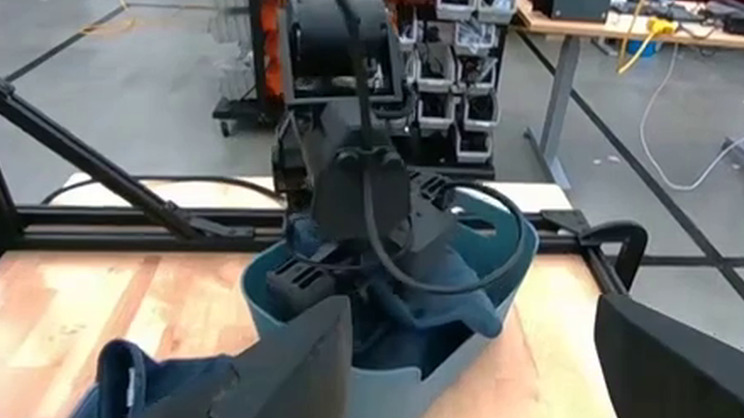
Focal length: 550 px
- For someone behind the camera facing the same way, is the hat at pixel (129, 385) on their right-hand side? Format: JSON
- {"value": "no"}
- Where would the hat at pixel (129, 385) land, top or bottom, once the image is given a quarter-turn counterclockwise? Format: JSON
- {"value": "bottom"}
